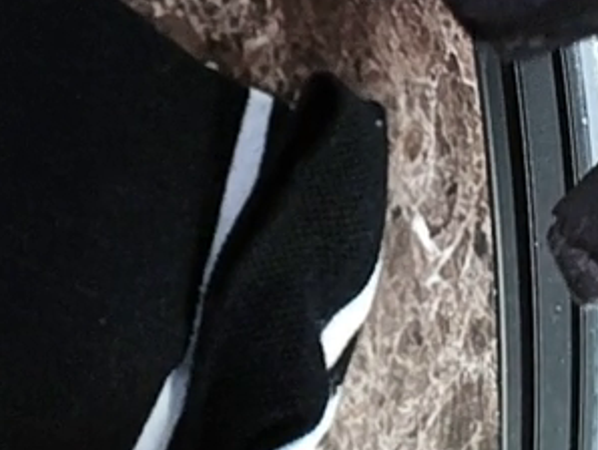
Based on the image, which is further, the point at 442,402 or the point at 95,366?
the point at 442,402

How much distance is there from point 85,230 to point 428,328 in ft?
0.260

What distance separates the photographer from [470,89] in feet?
0.496

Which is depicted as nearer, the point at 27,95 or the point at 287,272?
the point at 27,95

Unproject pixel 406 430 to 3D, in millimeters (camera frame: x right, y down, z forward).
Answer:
(22, 43, 138)

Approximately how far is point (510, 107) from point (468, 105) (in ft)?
0.065

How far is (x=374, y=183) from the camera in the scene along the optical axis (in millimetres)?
117

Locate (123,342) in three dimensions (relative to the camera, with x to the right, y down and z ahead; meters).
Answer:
(-0.024, 0.016, 0.092)

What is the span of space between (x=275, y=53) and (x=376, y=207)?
0.031 meters

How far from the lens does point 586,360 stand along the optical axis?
196mm

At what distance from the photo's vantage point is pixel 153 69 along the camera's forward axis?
0.094 meters

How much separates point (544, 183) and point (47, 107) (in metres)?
0.134

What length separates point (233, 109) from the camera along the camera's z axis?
104mm

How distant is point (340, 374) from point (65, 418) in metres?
0.046

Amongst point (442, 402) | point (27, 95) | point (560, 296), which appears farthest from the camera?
point (560, 296)

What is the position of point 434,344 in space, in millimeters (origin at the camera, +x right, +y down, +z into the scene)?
(29, 25, 143)

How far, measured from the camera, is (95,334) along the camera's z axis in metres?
0.089

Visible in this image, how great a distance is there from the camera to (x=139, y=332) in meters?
0.093

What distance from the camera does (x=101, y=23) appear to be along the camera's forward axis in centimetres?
8.8

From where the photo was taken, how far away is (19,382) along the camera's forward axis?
0.267 ft

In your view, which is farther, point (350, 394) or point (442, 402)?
point (442, 402)

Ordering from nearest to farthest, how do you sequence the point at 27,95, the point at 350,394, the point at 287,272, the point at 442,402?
the point at 27,95 → the point at 287,272 → the point at 350,394 → the point at 442,402

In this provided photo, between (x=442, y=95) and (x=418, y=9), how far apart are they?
19mm
